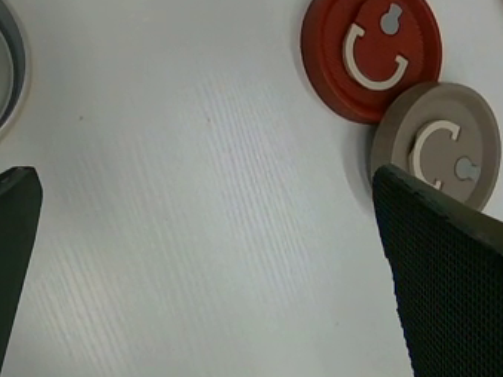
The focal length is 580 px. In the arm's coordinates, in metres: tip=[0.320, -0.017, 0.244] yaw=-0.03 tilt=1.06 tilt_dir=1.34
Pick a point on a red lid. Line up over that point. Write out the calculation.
Red lid: at (370, 27)
Spot straight below the gripper: (83, 189)
Gap right in the image ~ 0.206 m
Gap up in the image ~ 0.119 m
Image right, in the arm's axes = (cos(yaw), sin(yaw)) = (cos(-0.03), sin(-0.03)) = (1.000, -0.030)
Image up, in the arm's axes = (-sin(yaw), cos(yaw)) = (0.030, 1.000)
Move = gap right * image right + gap up * image up = 0.206 * (1.000, -0.030) + 0.119 * (0.030, 1.000) = (0.210, 0.113) m
Goal = tip + move = (0.320, -0.017) + (0.210, 0.113) = (0.530, 0.096) m
Length of the move = sqrt(0.210**2 + 0.113**2) = 0.238 m
Lined up to begin with (within 0.02 m)? 0.238 >= 0.02, so no
